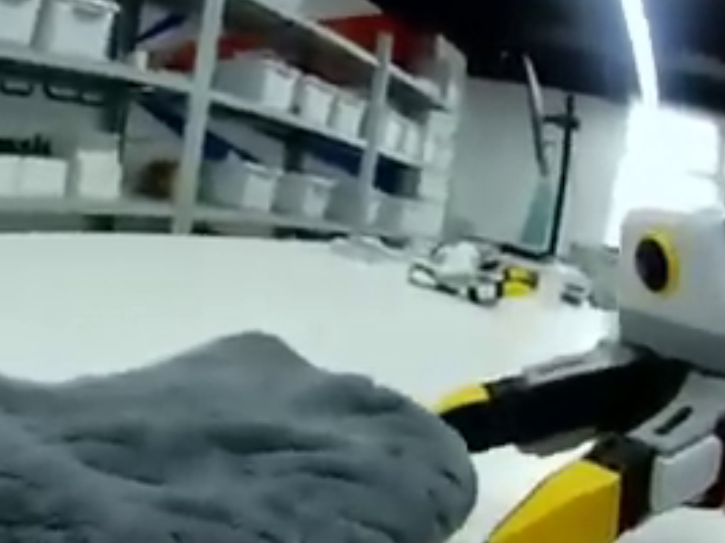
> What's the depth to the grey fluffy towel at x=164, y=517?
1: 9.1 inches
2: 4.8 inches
2
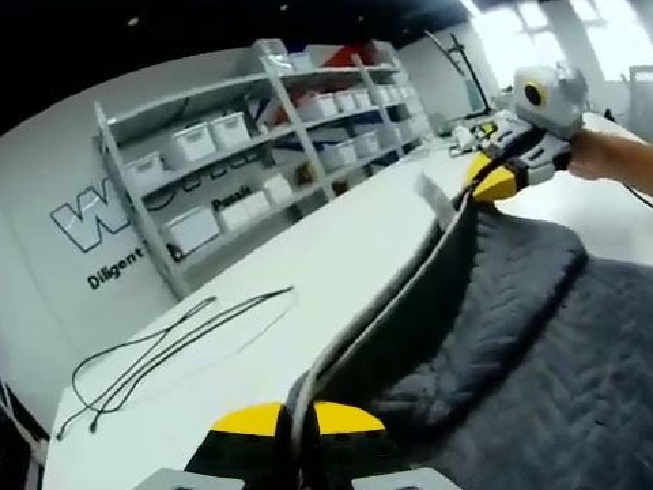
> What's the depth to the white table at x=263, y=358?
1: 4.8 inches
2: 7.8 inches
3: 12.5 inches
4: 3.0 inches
3
